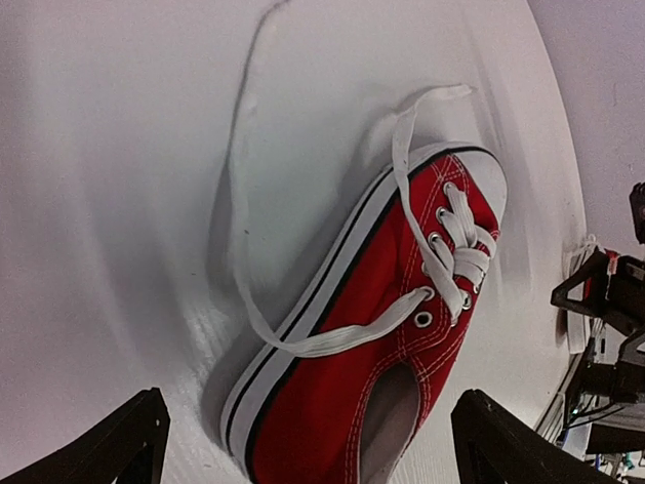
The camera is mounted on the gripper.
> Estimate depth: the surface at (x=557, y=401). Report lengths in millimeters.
432 mm
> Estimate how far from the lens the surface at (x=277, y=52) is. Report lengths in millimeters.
168 mm
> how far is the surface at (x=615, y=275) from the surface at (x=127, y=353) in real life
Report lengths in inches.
15.8 in
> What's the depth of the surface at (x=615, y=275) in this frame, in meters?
0.266 m
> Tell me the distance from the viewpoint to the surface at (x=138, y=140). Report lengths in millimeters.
128 mm
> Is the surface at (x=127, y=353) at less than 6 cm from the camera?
no
